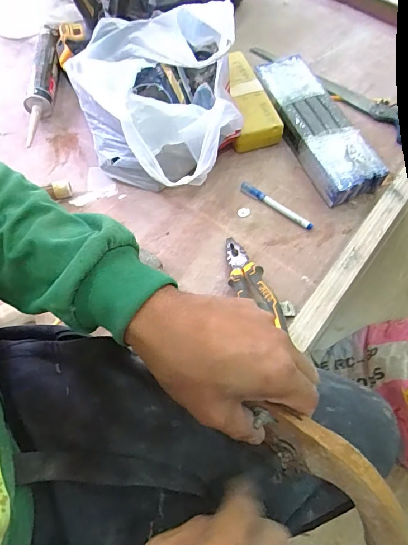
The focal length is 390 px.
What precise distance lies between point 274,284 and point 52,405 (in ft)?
1.182

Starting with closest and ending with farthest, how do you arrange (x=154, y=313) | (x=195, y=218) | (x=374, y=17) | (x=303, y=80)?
(x=154, y=313)
(x=195, y=218)
(x=303, y=80)
(x=374, y=17)

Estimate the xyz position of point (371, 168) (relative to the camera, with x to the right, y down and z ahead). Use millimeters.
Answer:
(277, -173, 638)

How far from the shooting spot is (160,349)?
9.72 inches

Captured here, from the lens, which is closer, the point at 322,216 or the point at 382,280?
the point at 322,216

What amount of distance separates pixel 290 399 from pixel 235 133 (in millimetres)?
501

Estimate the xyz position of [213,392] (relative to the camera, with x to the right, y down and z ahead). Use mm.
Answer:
(6, 80, 256)

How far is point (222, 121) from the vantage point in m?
0.587

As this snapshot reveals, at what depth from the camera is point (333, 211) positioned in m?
0.658

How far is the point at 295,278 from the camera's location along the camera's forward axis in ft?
1.962

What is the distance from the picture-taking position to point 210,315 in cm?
26.2

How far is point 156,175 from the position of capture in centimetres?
60.0

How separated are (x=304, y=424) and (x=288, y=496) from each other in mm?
123

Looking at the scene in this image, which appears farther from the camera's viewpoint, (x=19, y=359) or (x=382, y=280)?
(x=382, y=280)

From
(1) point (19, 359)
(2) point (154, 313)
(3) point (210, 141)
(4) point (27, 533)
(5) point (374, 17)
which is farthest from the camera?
(5) point (374, 17)

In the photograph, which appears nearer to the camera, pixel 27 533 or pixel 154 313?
pixel 154 313

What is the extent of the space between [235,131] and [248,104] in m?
0.095

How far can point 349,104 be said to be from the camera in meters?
0.777

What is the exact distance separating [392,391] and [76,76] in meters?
0.819

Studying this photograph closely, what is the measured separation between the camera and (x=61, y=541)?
0.331 metres

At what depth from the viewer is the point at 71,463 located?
1.098 ft

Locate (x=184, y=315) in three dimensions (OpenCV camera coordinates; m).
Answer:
(-0.013, 0.028, 0.256)

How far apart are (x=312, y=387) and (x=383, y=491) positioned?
0.281 feet
